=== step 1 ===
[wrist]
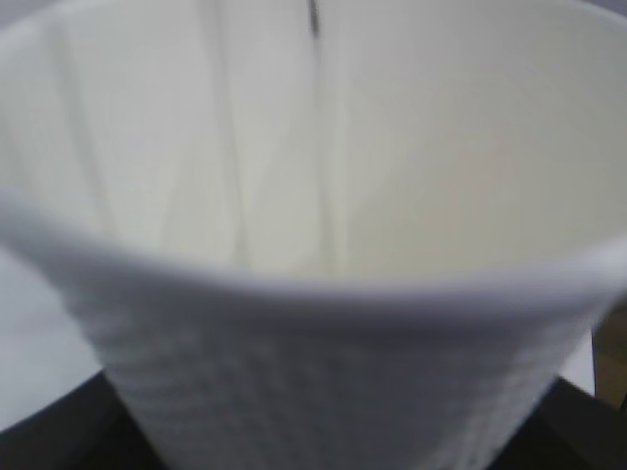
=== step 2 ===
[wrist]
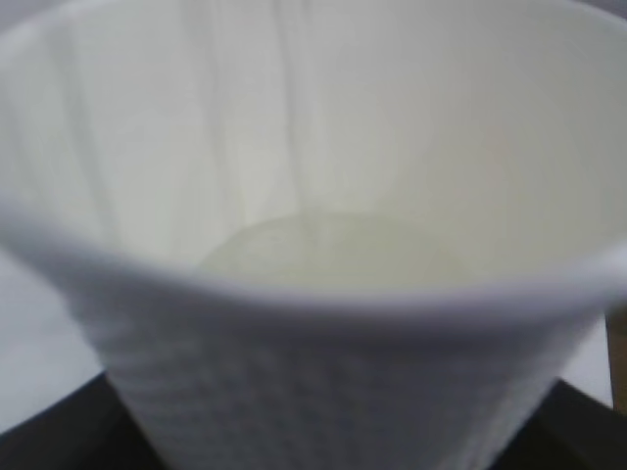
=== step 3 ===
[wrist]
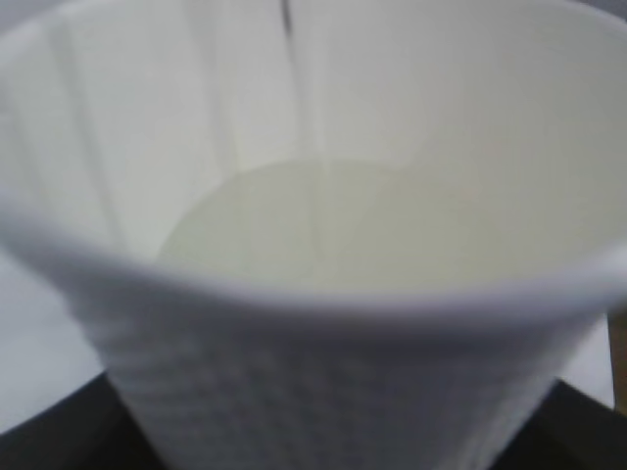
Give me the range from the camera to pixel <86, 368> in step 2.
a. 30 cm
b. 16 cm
a
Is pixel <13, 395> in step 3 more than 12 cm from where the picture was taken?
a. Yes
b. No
a
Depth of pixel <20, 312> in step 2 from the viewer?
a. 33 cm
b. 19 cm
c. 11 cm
a
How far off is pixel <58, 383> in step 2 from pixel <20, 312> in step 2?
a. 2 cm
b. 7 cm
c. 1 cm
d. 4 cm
b
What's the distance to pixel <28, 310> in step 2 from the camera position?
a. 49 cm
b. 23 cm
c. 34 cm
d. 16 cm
c
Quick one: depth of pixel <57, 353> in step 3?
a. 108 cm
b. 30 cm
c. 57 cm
b
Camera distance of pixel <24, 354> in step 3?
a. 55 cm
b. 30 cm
b
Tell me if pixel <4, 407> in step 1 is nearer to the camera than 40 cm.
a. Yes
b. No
a
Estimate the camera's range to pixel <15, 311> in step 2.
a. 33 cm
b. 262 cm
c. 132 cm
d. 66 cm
a
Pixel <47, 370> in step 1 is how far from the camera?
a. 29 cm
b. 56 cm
a
